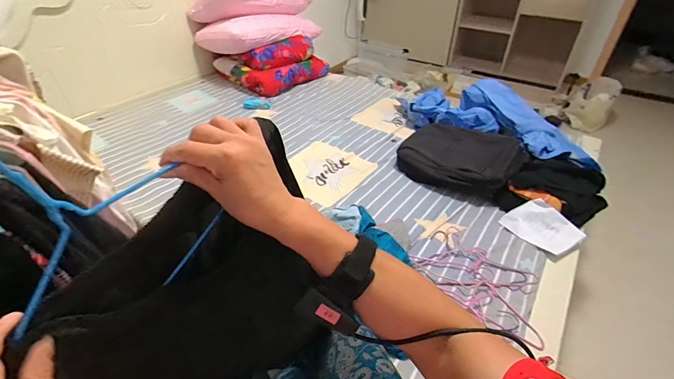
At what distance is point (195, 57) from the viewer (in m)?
2.04

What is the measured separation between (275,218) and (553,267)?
39.57 inches

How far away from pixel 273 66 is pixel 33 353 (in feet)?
6.05

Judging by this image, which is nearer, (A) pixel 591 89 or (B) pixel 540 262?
(B) pixel 540 262

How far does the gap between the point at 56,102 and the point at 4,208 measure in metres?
1.51

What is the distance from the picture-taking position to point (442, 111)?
1.54 meters

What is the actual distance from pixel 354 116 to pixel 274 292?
3.827ft

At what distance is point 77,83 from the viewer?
1.65 m

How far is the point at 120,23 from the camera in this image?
1.71 m

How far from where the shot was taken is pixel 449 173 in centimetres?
124.8

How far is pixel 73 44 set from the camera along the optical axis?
5.225 feet

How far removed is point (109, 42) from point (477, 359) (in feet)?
6.76

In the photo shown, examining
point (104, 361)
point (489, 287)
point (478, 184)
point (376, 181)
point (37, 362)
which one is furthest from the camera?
point (376, 181)

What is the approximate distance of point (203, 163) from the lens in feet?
1.03

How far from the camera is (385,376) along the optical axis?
61.6 centimetres

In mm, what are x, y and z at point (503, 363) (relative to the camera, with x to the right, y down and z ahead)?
(147, 153, 307)

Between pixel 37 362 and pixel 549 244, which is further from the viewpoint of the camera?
pixel 549 244

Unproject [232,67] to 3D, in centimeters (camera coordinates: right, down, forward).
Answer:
(-59.3, -69.7, 198.3)

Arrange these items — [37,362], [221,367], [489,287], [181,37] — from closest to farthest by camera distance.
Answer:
[37,362] → [221,367] → [489,287] → [181,37]

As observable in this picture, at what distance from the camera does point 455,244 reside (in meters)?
1.09

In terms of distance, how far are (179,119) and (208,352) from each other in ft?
4.44

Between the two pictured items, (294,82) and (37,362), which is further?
(294,82)

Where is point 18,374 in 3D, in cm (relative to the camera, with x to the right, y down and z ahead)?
(-23.8, 13.8, 26.0)
